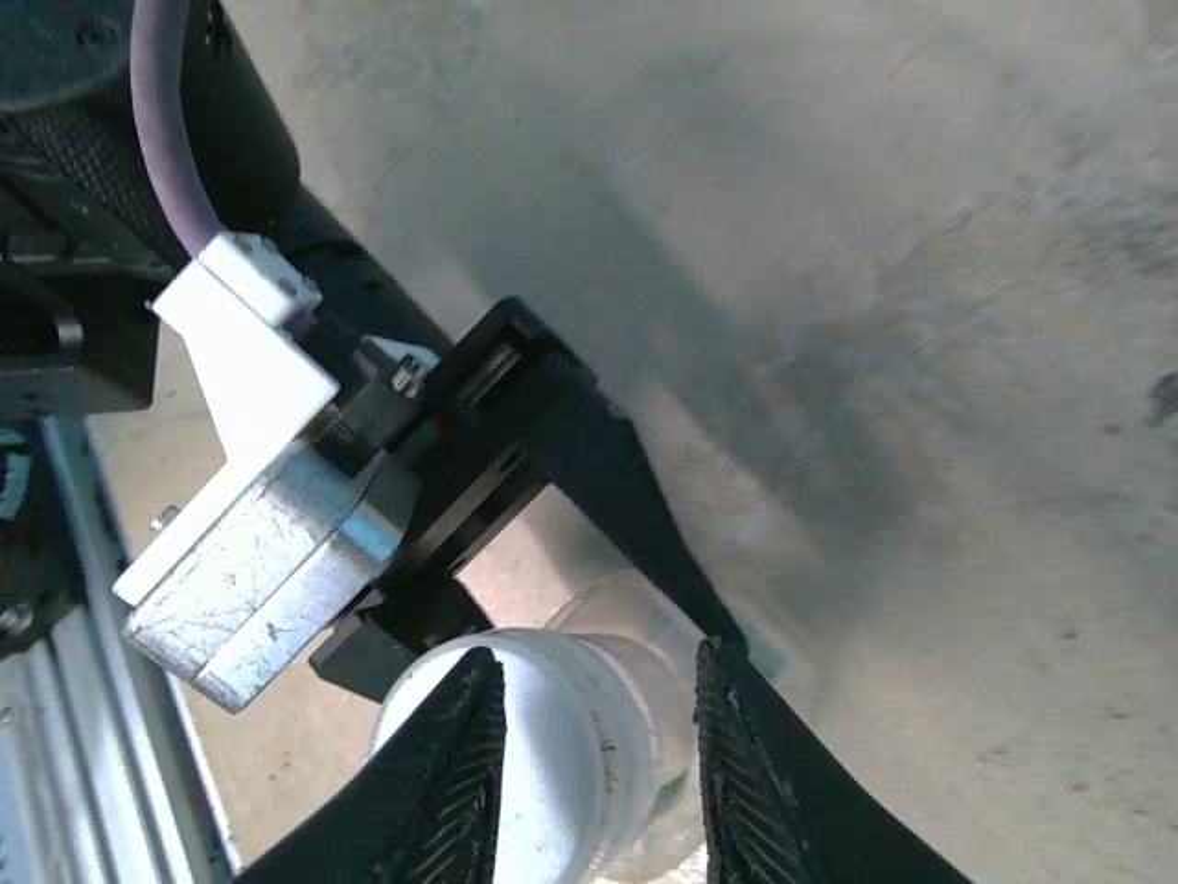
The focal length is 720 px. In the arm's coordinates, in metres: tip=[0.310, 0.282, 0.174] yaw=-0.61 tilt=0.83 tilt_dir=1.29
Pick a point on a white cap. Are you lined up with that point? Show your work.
White cap: pixel (578, 759)
Going straight down, the gripper lands at: (612, 682)
Gap right in the image ≈ -0.005 m
Gap up in the image ≈ -0.009 m
Image right, in the arm's axes = (cos(yaw), sin(yaw)) = (cos(-0.61), sin(-0.61)) = (0.820, -0.573)
Image up, in the arm's axes = (-sin(yaw), cos(yaw)) = (0.573, 0.820)
Move = gap right × image right + gap up × image up = -0.005 × (0.820, -0.573) + (-0.009) × (0.573, 0.820) = (-0.009, -0.005) m
Target = tip + move = (0.310, 0.282) + (-0.009, -0.005) = (0.301, 0.277) m
Distance to move = √((-0.009)² + (-0.005)²) = 0.010 m
Lined up (within 0.02 m)? 0.010 < 0.02, so yes
